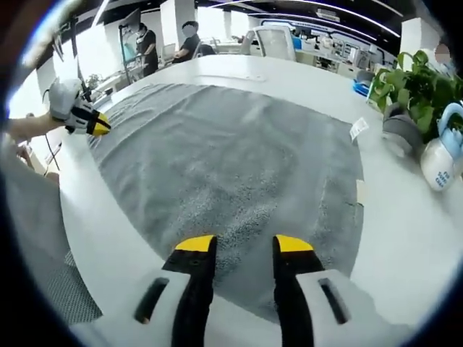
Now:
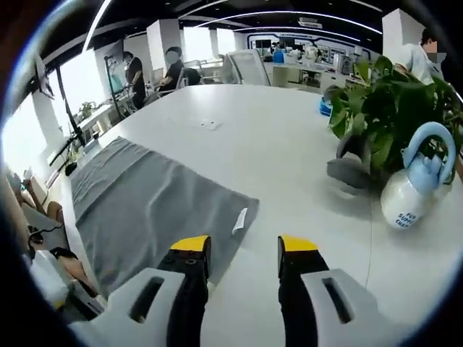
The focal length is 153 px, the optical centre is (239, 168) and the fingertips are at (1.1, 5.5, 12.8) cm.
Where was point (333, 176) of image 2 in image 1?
[393, 132]
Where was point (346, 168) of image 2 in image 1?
[405, 124]
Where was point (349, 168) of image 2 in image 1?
[408, 124]
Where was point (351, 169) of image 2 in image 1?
[409, 126]
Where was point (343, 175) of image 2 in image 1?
[403, 131]
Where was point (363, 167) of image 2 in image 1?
[417, 126]
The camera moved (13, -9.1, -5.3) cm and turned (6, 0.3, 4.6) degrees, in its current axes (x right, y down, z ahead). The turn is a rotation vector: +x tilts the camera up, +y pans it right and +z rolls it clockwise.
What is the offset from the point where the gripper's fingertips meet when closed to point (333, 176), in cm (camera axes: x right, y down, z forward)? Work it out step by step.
Same point in image 1: (393, 132)
Lens distortion: too large to triangulate
Depth by eye ≈ 23.8 cm
Right of the camera ≈ 17.0 cm
Down from the camera ≈ 1.5 cm
Offset = (right, down, depth) - fingertips = (17.0, 1.5, 23.8) - (1.1, 5.5, 12.8) = (15.9, -4.0, 11.0) cm
Is that point where the fingertips would close? no
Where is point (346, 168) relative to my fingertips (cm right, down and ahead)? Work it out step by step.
Same point in image 1: (405, 124)
Lens distortion: too large to triangulate
Depth by eye ≈ 20.9 cm
Right of the camera ≈ 17.6 cm
Down from the camera ≈ -0.1 cm
Offset = (right, down, depth) - fingertips = (17.6, -0.1, 20.9) - (1.1, 5.5, 12.8) = (16.5, -5.6, 8.1) cm
Is that point where the fingertips would close? no
